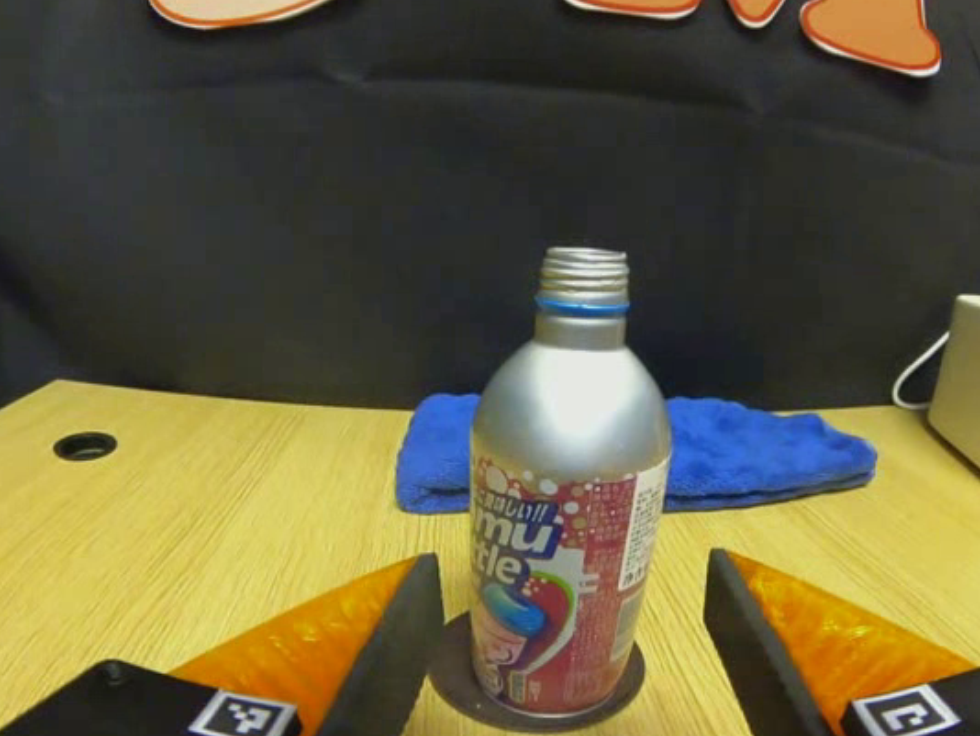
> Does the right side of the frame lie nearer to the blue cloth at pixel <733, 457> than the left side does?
yes
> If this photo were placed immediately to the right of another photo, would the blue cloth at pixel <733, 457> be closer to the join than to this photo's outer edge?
no
